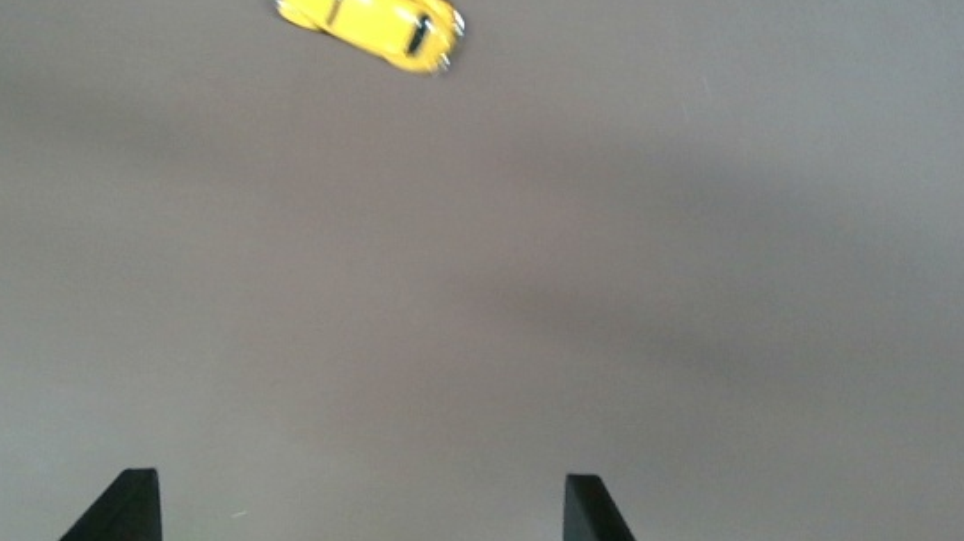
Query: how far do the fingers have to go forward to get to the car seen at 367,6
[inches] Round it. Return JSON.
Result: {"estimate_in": 10}
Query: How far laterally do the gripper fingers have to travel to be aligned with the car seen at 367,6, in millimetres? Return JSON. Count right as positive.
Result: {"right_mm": -13}
